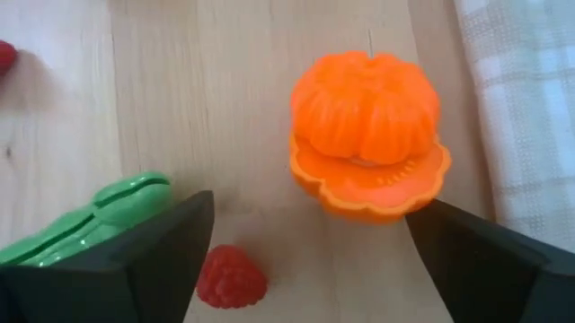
(1) A crop window starts centred on the image; to bring it closer to the cucumber @ column 85, row 220, should it slide right or left?
Solution: left
(2) Would the claim 'the small red berry @ column 231, row 278 sits to the left of the orange @ column 368, row 130 from the camera's view' be a mistake?
Solution: no
(3) In a mirrored, selfie-style preview of this shot, which way from the small red berry @ column 231, row 278 is the orange @ column 368, row 130: right or left?
Solution: left
(4) When the cucumber @ column 85, row 220 is dragged toward the photo's centre, which side of it trails, left or right?
Solution: left
